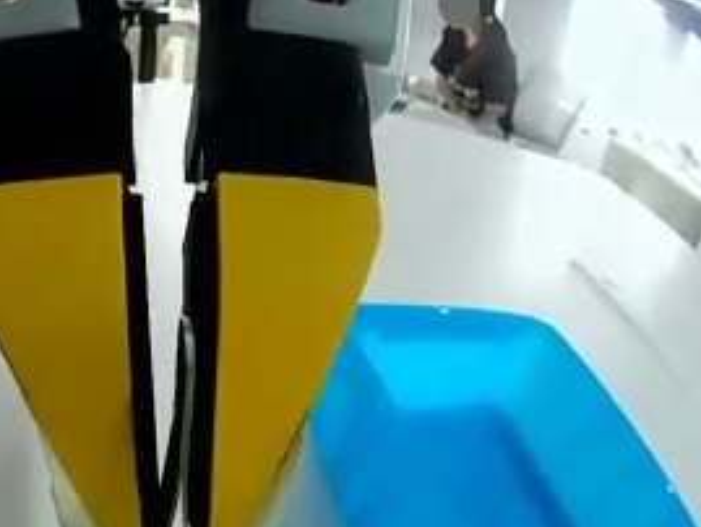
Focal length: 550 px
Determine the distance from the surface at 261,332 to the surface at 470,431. roughly 201 mm
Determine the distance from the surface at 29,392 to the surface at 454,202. roughly 515 mm
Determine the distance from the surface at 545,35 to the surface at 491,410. roughly 4190 mm
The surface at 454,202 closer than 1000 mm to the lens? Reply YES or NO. YES
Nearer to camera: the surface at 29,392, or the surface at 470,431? The surface at 29,392, I think.
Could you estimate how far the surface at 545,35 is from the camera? About 3723 mm from the camera.
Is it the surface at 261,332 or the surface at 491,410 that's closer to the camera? The surface at 261,332, I think.
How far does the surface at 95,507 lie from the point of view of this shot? Maybe 54 mm.
